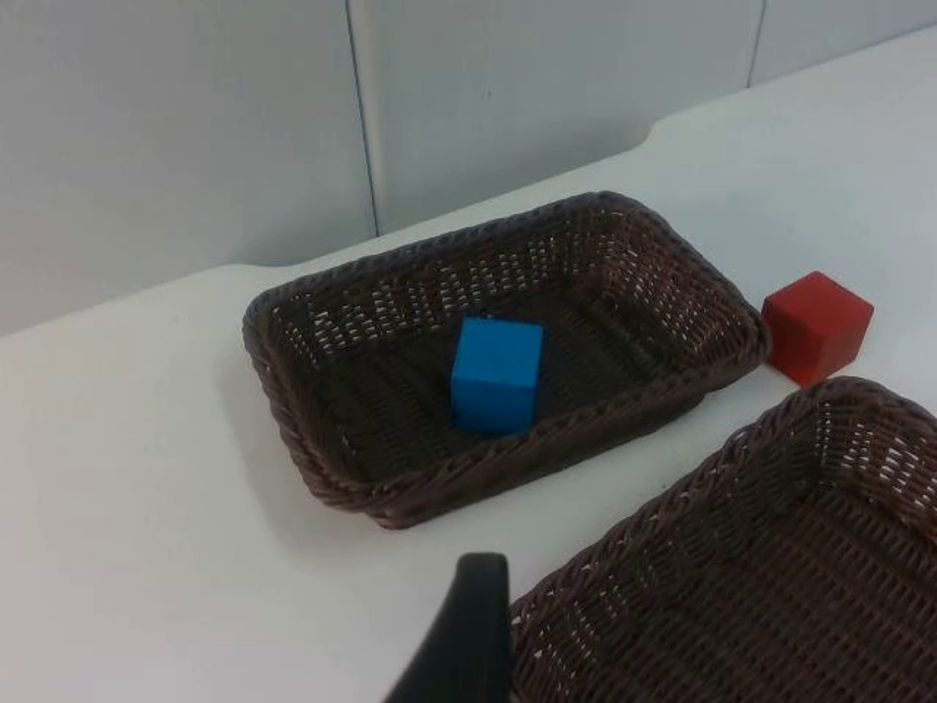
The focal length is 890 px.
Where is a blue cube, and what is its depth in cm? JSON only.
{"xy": [498, 377], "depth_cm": 52.0}
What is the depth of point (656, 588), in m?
0.471
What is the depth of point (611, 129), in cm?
82.6
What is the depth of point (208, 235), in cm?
68.1
